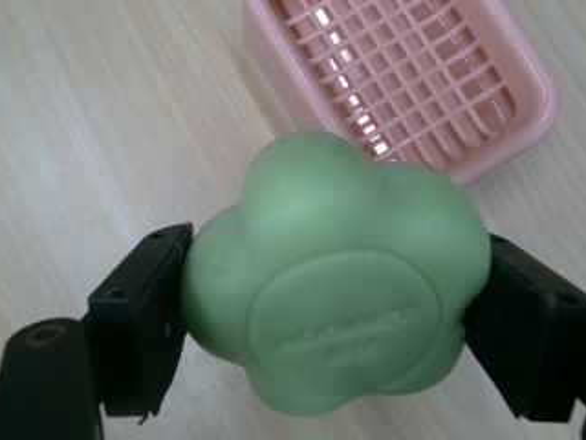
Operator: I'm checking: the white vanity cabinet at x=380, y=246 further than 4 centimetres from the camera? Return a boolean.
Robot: no white vanity cabinet in this image
Operator: Which sits in front relative to the camera, the point at x=356, y=162 or the point at x=152, y=176?
Robot: the point at x=356, y=162
Operator: Compare the depth of the green flower-shaped soap at x=337, y=275 and the point at x=315, y=98. Which is farther?
Robot: the point at x=315, y=98
